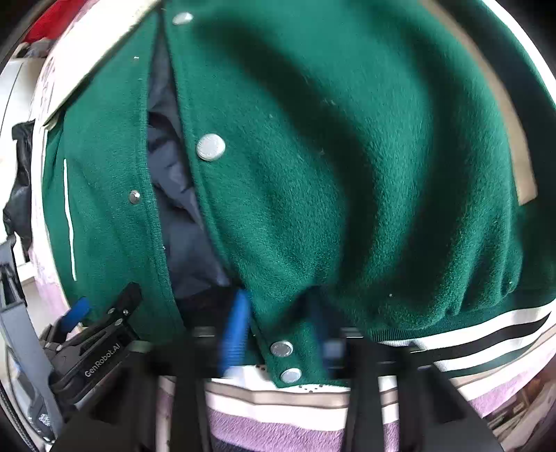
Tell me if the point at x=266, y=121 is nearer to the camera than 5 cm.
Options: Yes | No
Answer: No
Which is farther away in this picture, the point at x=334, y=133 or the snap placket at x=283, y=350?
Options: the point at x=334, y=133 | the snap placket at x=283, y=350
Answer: the snap placket at x=283, y=350
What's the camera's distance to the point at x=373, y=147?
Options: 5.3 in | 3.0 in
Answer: 3.0 in
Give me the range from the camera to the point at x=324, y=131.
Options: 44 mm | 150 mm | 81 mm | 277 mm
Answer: 81 mm
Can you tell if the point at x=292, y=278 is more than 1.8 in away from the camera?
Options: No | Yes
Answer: Yes
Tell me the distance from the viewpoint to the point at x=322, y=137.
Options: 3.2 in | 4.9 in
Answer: 3.2 in
